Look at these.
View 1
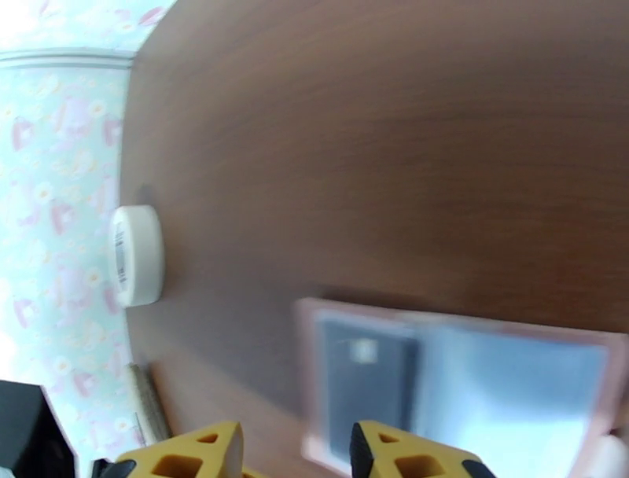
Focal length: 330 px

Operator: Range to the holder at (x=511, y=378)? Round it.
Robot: 0.10 m.
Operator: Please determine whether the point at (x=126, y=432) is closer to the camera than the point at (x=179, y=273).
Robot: No.
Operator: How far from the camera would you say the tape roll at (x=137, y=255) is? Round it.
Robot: 0.31 m.
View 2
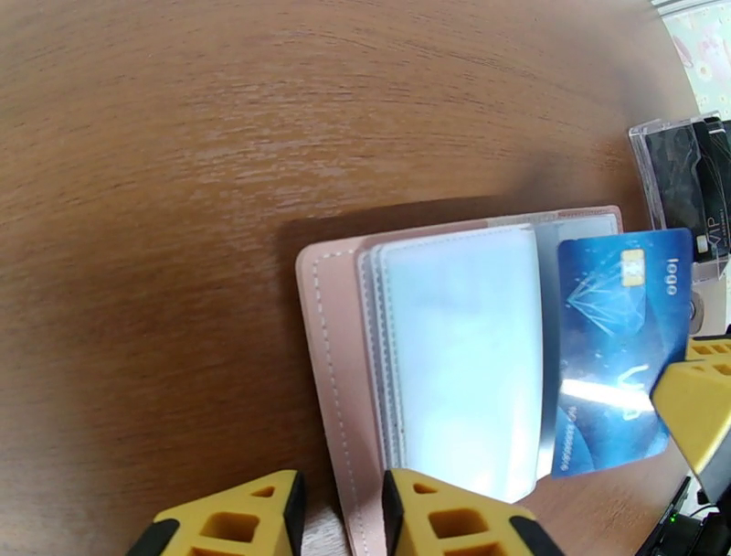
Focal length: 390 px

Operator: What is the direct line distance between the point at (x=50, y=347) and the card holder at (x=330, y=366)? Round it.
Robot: 0.07 m.
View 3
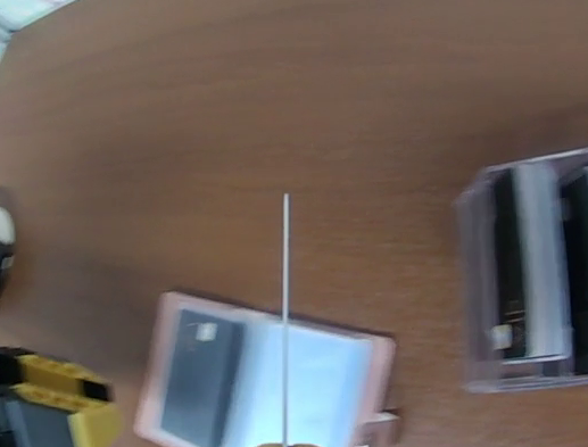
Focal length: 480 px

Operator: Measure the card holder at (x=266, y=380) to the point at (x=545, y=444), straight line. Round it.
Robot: 0.16 m.
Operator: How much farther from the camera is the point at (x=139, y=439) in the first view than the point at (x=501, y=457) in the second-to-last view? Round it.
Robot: 0.46 m.
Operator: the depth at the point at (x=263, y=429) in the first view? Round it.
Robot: 0.23 m.
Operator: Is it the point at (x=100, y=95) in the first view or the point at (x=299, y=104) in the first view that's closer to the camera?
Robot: The point at (x=299, y=104) in the first view.
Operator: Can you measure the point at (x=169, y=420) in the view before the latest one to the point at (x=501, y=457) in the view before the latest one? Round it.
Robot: 0.10 m.
